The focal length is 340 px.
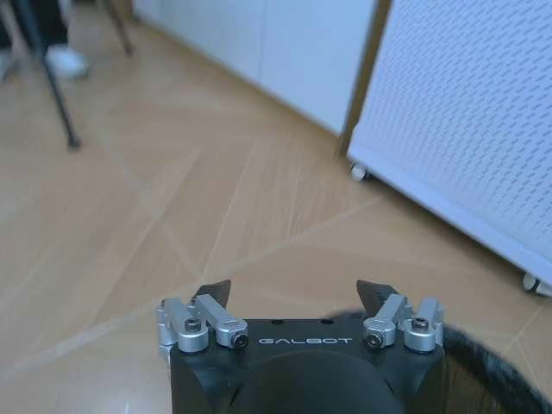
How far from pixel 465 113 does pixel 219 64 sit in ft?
3.219

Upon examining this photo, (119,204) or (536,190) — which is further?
(119,204)

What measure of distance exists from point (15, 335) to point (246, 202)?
1.522ft

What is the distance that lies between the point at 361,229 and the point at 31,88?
45.21 inches

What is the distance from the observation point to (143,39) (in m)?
1.542

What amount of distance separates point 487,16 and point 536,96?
15.4 cm

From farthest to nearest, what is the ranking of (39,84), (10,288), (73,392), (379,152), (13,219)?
(39,84) > (379,152) > (13,219) > (10,288) > (73,392)

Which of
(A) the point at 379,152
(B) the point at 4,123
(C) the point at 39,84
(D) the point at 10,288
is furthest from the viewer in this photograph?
(C) the point at 39,84

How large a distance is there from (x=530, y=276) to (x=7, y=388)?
88.9 cm

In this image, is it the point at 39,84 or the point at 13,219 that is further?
the point at 39,84

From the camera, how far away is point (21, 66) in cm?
123.8

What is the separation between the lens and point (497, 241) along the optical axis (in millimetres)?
670

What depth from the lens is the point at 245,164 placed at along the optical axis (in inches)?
34.46

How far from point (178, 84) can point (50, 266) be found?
81.4 centimetres

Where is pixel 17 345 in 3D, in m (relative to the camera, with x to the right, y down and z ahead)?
(-0.379, 0.195, 0.489)

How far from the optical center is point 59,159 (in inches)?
32.25

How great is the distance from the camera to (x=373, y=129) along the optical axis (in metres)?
0.823

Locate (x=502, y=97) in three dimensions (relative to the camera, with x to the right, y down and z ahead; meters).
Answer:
(0.385, -0.197, 0.577)

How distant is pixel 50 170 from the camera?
0.789 m

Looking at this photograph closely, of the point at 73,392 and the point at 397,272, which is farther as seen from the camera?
the point at 397,272

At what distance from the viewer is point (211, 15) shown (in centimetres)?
118.8

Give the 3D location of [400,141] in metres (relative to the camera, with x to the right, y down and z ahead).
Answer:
(0.279, -0.161, 0.770)

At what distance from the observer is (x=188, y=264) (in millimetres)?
625
